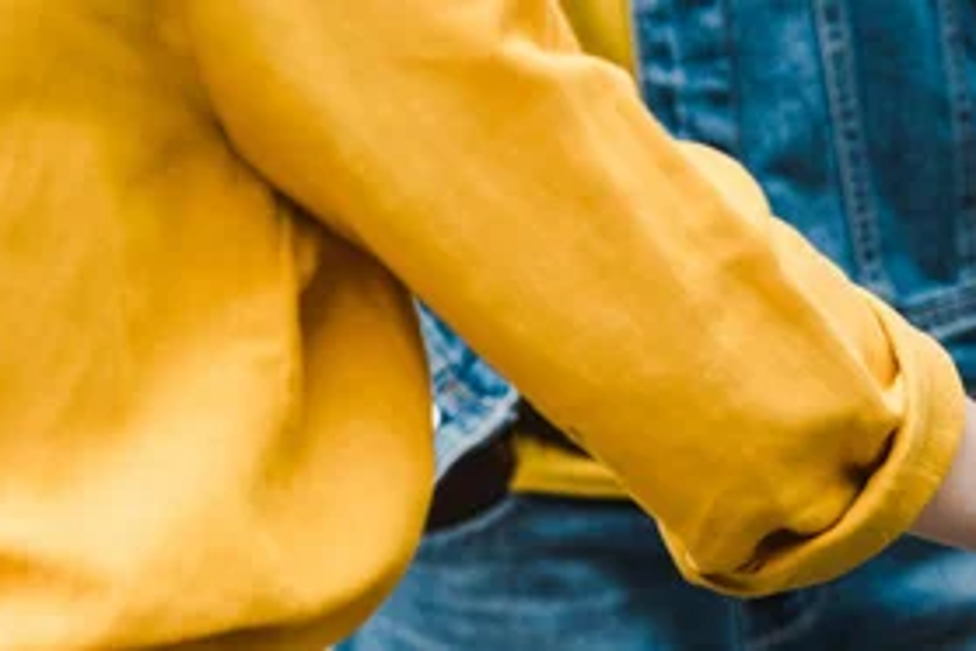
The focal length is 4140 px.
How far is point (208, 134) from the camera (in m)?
1.540
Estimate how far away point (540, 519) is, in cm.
201.5
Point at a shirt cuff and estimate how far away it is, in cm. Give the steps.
Pixel: (883, 488)
Endpoints: (750, 596), (953, 362)
Size in the image = √((953 - 750)² + (596 - 362)²) = 310 px
Physical size ≈ 12.5 cm
Distance from the camera = focal length × physical size / size in the image = 4140 × 12.5 / 310 = 166.9 cm
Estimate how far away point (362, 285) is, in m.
1.598
